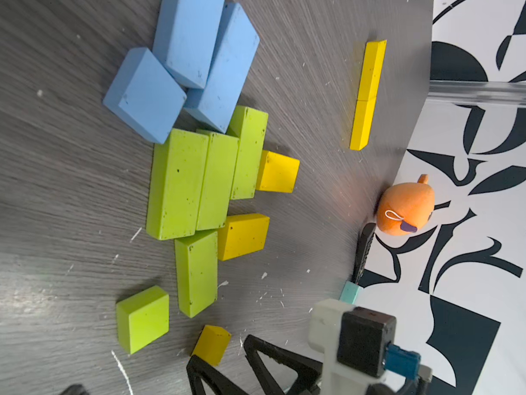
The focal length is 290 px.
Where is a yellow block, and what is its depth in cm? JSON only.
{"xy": [241, 237], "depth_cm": 23.8}
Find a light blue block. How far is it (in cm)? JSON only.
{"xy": [212, 103], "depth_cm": 17.0}
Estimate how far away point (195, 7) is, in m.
0.144
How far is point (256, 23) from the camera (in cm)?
19.8
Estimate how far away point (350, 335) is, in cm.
17.0
